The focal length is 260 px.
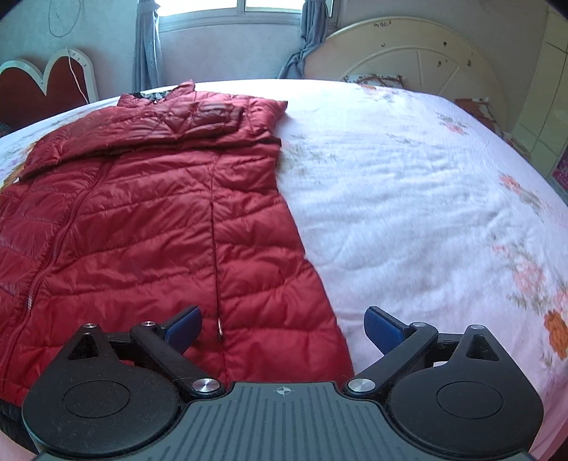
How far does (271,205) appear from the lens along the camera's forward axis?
252 millimetres

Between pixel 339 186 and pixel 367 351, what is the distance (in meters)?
0.19

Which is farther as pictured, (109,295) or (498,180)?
(498,180)

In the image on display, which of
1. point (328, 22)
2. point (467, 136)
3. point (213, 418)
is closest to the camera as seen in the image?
point (213, 418)

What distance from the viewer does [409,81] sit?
1311 mm

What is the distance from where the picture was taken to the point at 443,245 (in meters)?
0.24

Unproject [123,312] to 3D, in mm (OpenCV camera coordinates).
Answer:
(-109, 47, 156)

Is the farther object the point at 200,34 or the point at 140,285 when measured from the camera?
the point at 200,34

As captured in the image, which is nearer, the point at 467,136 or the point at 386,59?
the point at 467,136

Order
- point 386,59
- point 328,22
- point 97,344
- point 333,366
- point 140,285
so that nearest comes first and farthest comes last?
1. point 97,344
2. point 333,366
3. point 140,285
4. point 328,22
5. point 386,59

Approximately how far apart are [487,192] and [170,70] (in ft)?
5.13

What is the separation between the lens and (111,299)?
0.532 ft

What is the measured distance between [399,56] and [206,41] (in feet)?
3.67

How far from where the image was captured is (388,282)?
0.21m

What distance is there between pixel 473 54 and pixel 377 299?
81.52 inches

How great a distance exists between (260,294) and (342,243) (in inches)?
3.65

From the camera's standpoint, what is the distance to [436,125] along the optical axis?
1.629 ft

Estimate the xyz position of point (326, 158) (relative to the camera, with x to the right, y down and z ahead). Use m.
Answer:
(0.058, -0.113, 0.335)

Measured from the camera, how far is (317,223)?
9.75 inches

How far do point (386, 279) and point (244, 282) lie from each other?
11.6 cm

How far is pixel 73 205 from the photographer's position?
0.23 metres

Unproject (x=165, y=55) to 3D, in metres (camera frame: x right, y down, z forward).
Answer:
(-0.649, -1.054, 1.102)

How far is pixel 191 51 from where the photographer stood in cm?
112.7
